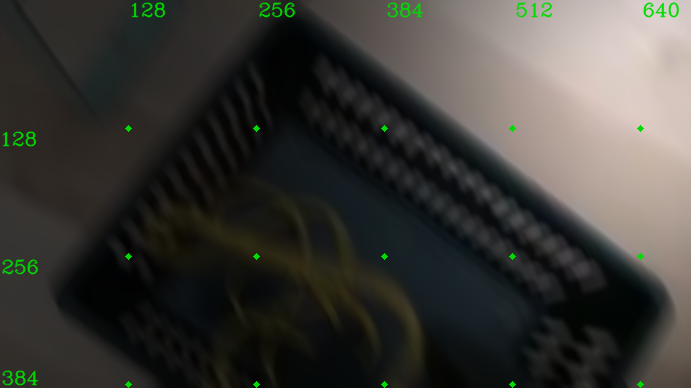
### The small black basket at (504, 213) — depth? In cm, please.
22.0

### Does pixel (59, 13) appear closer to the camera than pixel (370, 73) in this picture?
nope

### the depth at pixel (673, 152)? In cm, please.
27.9

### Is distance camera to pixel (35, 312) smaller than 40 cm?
yep

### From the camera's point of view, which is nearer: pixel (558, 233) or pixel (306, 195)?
pixel (558, 233)

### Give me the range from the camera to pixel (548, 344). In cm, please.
23.9

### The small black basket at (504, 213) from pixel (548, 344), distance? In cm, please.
5.7

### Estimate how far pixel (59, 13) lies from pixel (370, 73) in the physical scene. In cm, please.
12.5

